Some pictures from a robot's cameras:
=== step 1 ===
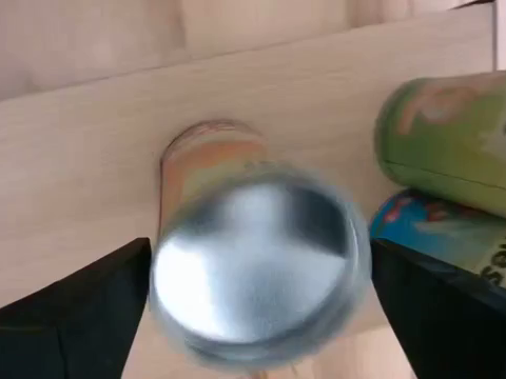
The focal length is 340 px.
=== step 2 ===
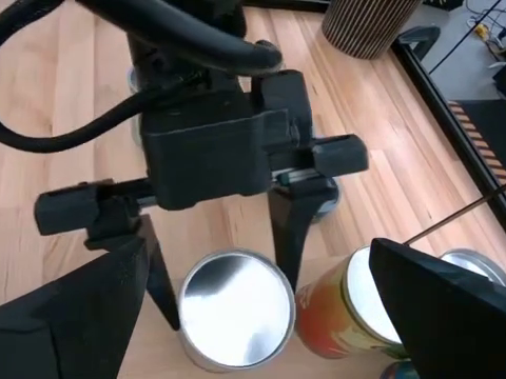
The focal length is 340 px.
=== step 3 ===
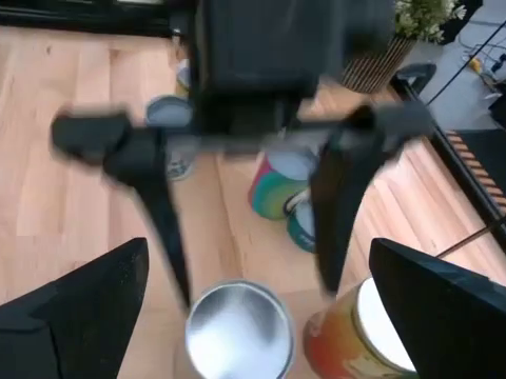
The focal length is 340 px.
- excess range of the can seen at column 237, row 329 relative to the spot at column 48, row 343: 0.16 meters.
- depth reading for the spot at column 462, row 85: 2.63 meters.
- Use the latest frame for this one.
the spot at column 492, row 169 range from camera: 2.09 meters.
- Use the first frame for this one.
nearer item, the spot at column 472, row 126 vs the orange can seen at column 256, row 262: The orange can seen at column 256, row 262.
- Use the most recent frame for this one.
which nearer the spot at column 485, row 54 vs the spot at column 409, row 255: The spot at column 409, row 255.
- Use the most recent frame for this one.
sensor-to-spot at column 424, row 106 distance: 0.17 meters.
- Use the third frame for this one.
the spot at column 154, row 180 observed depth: 0.15 meters.
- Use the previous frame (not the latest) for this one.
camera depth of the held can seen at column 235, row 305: 0.20 meters.
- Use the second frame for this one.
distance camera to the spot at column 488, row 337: 0.07 meters.
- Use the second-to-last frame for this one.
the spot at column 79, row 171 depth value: 0.37 meters.
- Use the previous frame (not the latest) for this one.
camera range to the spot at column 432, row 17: 2.72 meters.
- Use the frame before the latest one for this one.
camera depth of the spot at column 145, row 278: 0.10 meters.
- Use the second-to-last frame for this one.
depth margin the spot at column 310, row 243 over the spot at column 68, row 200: 0.23 meters.
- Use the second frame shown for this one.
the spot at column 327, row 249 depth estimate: 0.40 meters.
